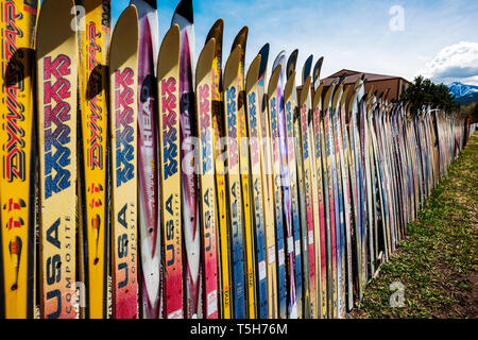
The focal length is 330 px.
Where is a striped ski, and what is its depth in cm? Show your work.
Position in the image: (221, 172)
Edges: (217, 21), (225, 317)
Apparent span = sqrt((225 - 217)**2 + (317 - 21)**2) = 296 px
Real span ~ 138.6 cm
Distance from the camera = focal length * real span / apparent span = 330 * 138.6 / 296 = 154.5 cm
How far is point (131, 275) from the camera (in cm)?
124.2
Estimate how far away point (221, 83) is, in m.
1.599
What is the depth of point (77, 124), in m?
1.132
